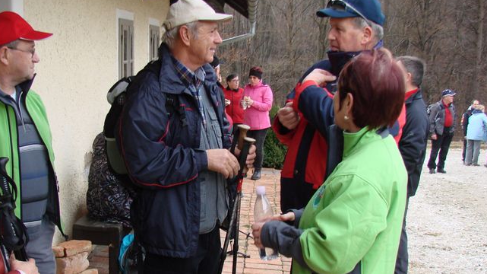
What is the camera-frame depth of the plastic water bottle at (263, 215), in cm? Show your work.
Edges: (260, 185), (268, 260)
Real size across the line of sight ≈ 32.4 cm
Size in pixels = sqrt((268 - 260)^2 + (260 - 185)^2) = 75 px
Focal length ≈ 530 px
Depth = focal length * real size / size in pixels = 530 * 32.4 / 75 = 229.0 cm
